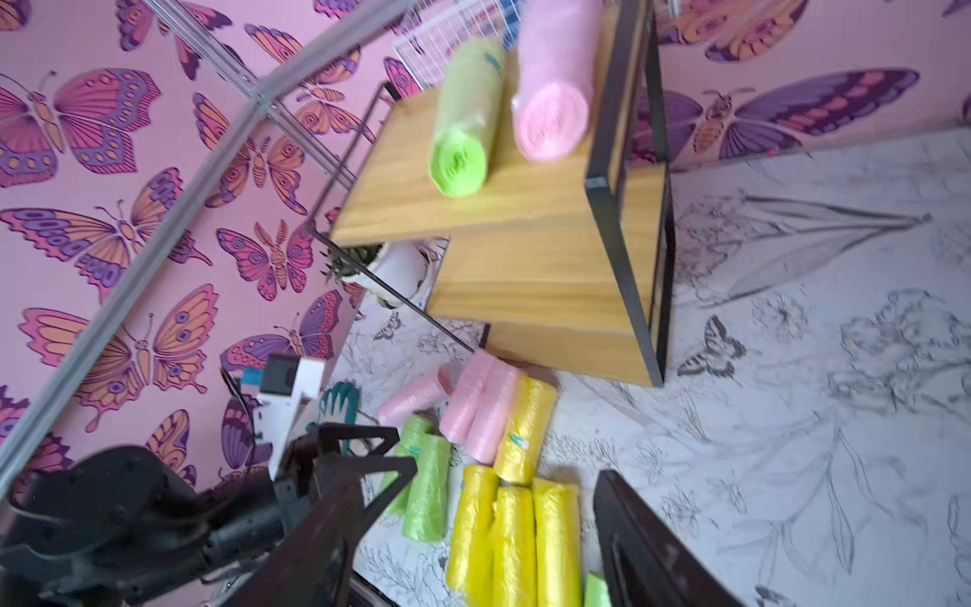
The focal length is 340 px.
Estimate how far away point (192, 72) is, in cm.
65.0
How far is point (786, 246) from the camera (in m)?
0.450
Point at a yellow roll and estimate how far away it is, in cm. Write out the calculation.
Position in the image: (521, 445)
Endpoints: (506, 426), (544, 437)
Size in pixels = √((544 − 506)² + (437 − 426)²) = 40 px
Real size ≈ 5.3 cm
Depth = focal length × real size ÷ size in pixels = 340 × 5.3 ÷ 40 = 45.0 cm
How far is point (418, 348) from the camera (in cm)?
70.6
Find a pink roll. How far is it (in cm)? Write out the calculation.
Position in the image: (561, 24)
Endpoints: (519, 74), (592, 83)
Size in pixels = √((592 − 519)² + (83 − 74)²) = 74 px
Real size ≈ 4.6 cm
Depth = focal length × real size ÷ size in pixels = 340 × 4.6 ÷ 74 = 21.1 cm
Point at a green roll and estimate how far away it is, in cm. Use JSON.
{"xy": [470, 97], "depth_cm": 24.3}
